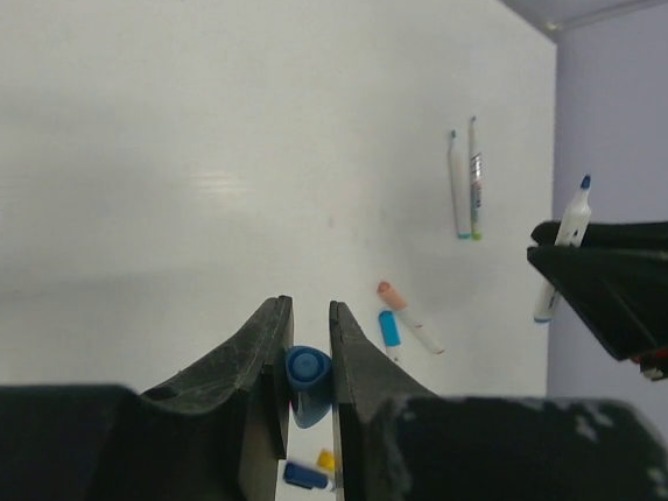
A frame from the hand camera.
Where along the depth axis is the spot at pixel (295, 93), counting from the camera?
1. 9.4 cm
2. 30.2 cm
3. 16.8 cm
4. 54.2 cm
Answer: 2
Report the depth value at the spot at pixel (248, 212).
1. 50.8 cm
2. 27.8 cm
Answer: 2
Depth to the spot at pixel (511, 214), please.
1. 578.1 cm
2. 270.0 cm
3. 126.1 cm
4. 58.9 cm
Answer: 4
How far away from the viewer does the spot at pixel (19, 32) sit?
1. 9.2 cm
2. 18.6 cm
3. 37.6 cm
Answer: 2
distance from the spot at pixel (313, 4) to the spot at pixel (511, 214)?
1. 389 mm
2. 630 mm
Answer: 1
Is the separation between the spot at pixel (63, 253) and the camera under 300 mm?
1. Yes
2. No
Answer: 1
